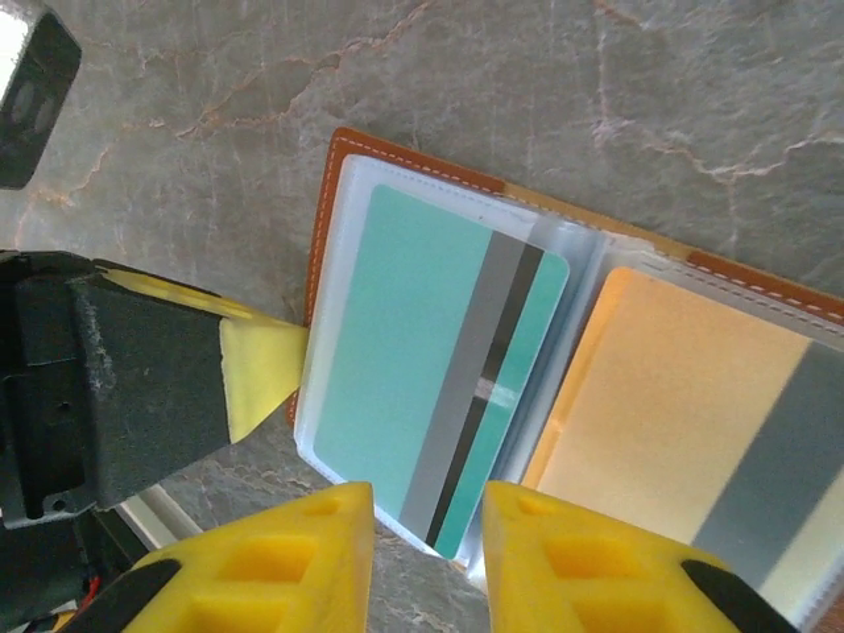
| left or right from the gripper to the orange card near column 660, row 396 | Right |
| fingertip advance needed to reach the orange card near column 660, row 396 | 1.3 cm |
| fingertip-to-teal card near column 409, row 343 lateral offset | Left 0.5 cm |
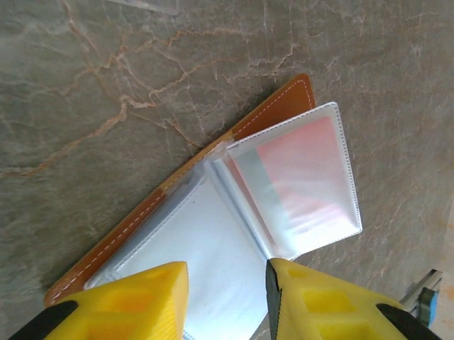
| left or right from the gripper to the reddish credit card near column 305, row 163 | Right |
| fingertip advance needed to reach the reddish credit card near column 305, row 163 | 5.9 cm |
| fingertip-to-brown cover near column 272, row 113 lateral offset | Right 2.3 cm |
